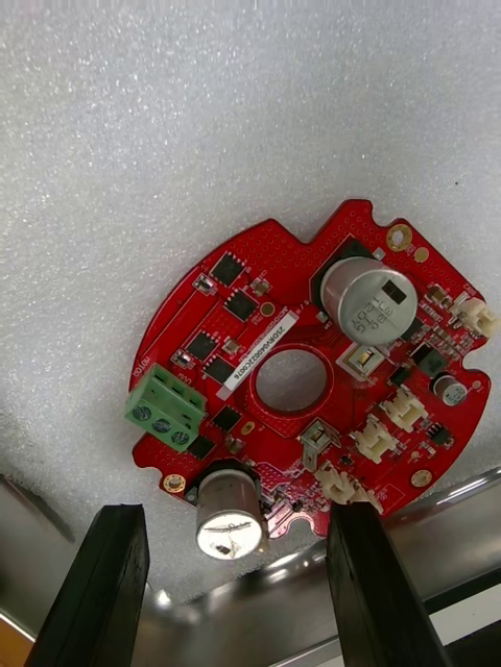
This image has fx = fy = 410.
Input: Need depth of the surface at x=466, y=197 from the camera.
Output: 9.8cm
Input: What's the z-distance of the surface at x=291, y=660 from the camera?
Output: 12.1cm
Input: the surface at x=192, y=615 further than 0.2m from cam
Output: no
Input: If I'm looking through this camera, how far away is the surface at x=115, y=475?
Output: 11.3cm
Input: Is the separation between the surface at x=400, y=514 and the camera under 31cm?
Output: yes
